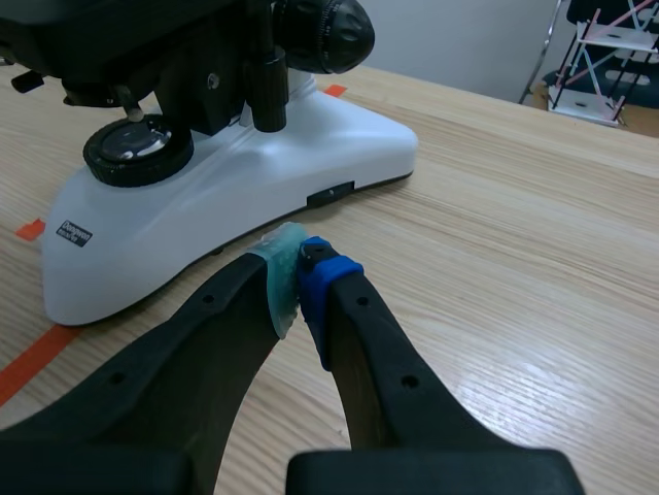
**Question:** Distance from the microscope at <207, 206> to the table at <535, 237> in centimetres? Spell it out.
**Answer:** Twenty-five centimetres

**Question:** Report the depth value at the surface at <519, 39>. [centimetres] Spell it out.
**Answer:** One hundred thirteen centimetres

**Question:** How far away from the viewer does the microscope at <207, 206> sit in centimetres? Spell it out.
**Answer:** Twenty-six centimetres

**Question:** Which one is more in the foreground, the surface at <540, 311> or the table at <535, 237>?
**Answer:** The surface at <540, 311>

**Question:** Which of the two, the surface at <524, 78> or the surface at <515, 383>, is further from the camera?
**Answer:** The surface at <524, 78>

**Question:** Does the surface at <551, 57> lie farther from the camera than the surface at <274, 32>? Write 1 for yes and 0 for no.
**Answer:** 1

